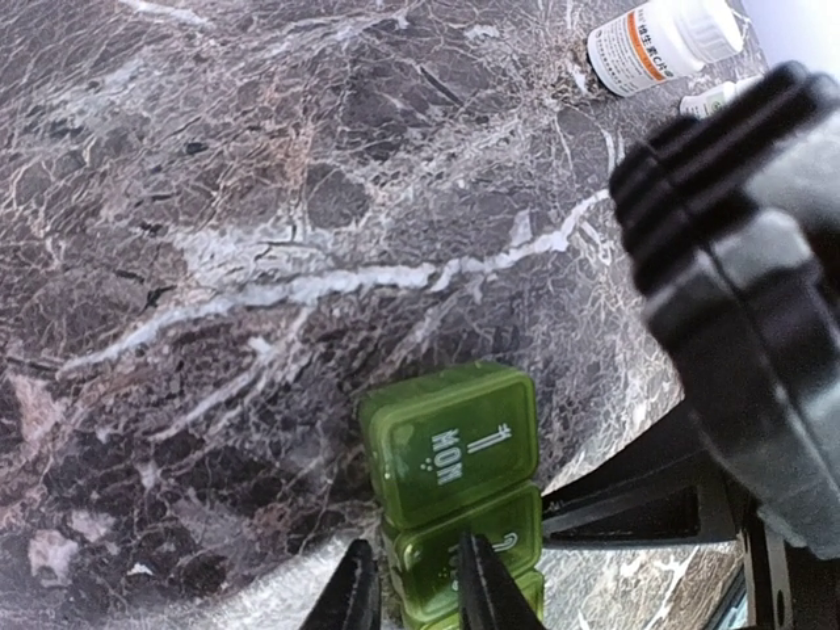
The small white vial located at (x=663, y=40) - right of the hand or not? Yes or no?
yes
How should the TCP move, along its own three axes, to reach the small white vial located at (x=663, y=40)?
8.8 centimeters right, 12.8 centimeters up, 9.1 centimeters forward
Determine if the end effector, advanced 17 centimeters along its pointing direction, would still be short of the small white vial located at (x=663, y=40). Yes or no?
no
